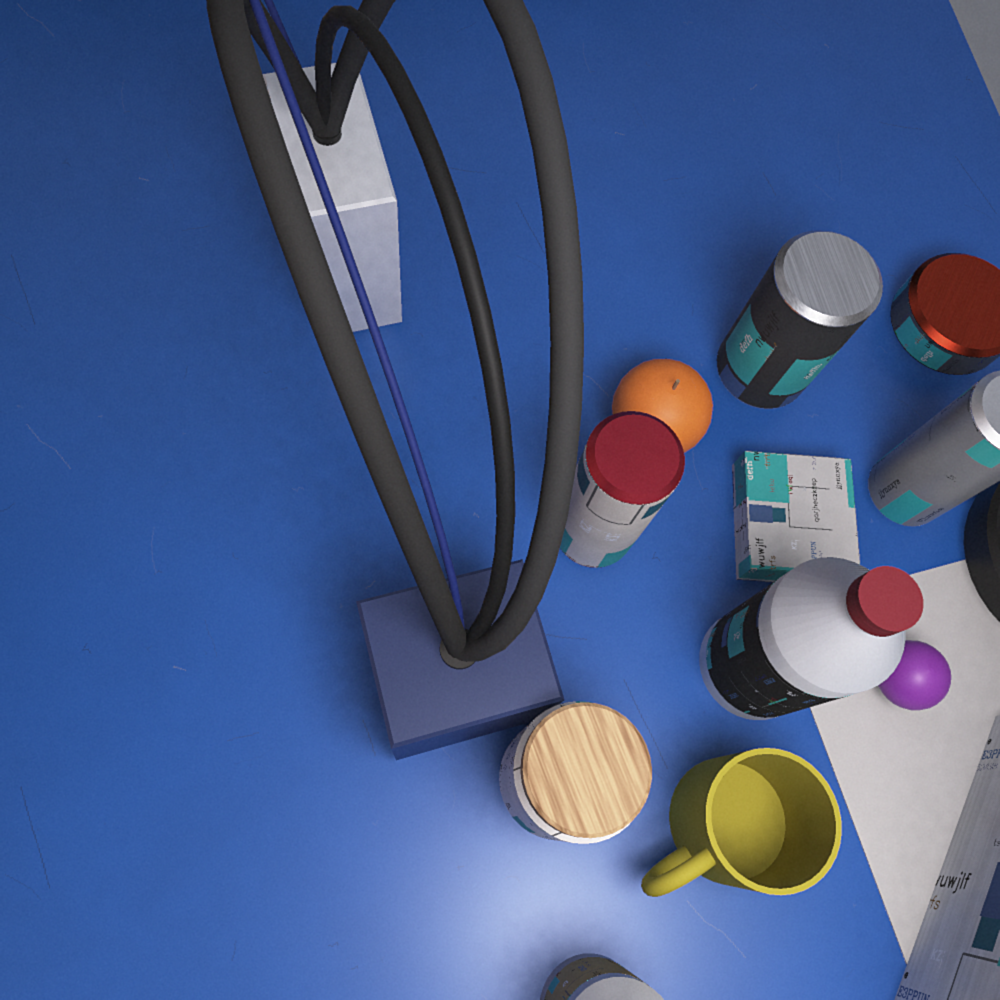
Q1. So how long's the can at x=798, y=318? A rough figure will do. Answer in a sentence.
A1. It measures roughly 5 inches.

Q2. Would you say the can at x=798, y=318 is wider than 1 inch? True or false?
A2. True.

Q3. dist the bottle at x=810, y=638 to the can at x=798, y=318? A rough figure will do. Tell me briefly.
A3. 8 inches or so.

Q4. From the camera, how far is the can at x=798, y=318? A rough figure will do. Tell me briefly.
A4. Approximately 21 inches.

